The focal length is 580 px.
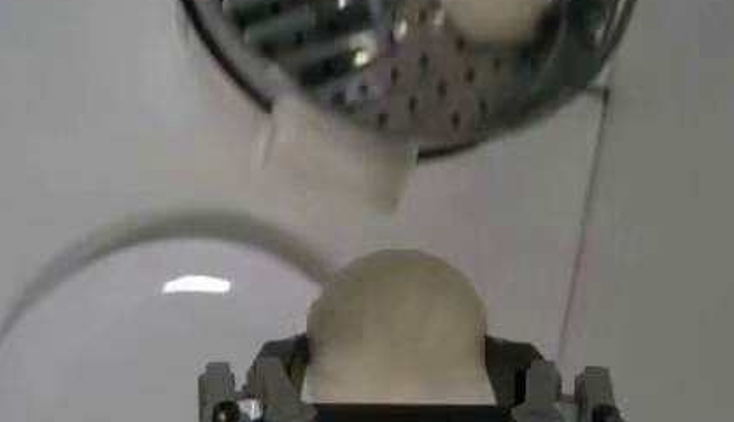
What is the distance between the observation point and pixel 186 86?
1.604 ft

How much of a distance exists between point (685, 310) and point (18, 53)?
56.9 centimetres

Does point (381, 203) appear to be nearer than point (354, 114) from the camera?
Yes

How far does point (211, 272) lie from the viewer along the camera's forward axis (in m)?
0.469

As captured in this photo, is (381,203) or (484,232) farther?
(484,232)

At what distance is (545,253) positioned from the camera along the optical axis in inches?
22.69

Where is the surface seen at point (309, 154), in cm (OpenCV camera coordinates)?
(-3.1, -3.0, 31.2)

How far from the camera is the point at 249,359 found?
48.5 cm

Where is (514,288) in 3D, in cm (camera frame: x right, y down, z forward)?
(14.5, 7.6, 56.5)

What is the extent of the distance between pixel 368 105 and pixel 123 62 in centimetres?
23.1

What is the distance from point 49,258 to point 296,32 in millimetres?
269

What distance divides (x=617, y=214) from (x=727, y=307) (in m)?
0.154

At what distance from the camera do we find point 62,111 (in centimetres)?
46.1

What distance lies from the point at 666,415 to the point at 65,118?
531mm

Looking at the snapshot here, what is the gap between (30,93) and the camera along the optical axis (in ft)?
1.494

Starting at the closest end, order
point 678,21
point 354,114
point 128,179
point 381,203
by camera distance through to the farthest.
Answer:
point 381,203, point 354,114, point 128,179, point 678,21

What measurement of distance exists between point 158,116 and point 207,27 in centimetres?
17.2

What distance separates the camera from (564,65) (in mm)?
377

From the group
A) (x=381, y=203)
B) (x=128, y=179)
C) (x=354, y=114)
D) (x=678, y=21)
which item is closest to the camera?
(x=381, y=203)

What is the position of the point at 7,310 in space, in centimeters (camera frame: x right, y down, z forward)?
(-27.8, 7.7, 44.1)

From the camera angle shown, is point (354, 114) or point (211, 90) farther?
point (211, 90)

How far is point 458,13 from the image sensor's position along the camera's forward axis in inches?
15.12

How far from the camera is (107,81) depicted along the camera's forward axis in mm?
472
